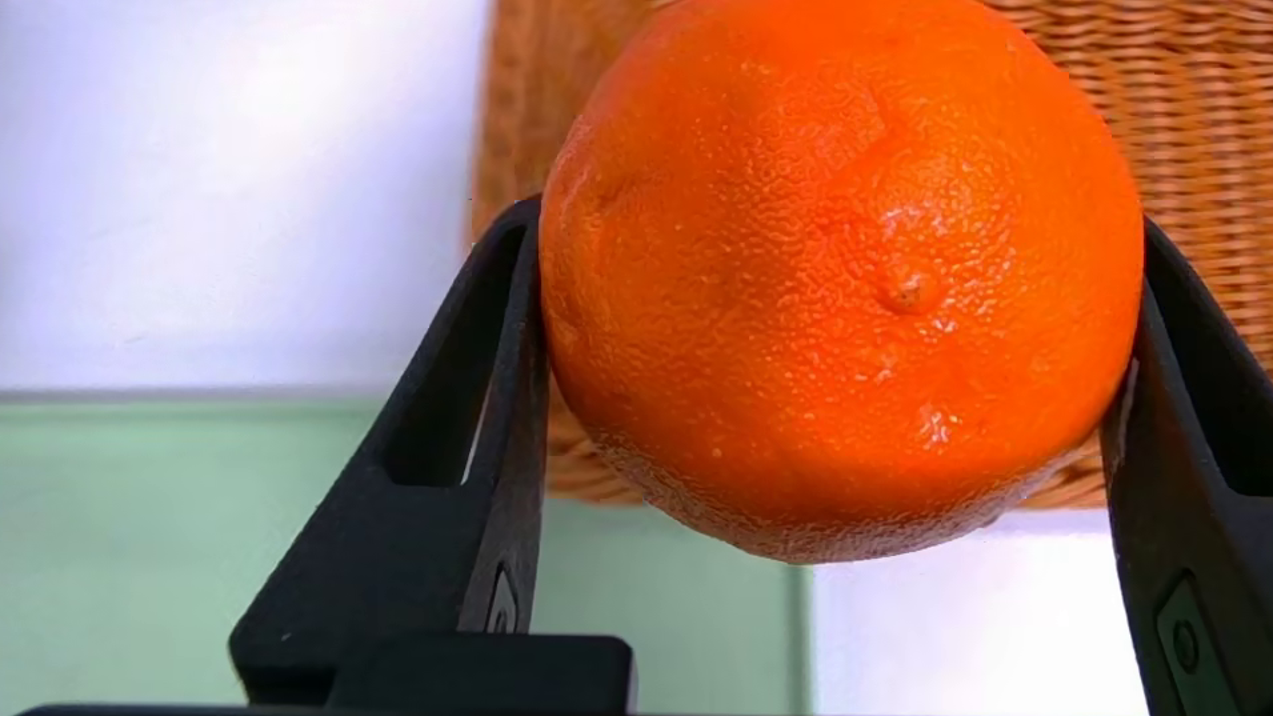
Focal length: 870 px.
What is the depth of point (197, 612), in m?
0.272
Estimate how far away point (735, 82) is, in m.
0.084
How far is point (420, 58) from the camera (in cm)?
33.6
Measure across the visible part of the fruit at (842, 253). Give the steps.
Physical size ≈ 6.4 cm
Opposite edges: (623, 473), (1041, 54)
Size in pixels = √((1041 − 623)² + (473 − 54)²) = 592 px
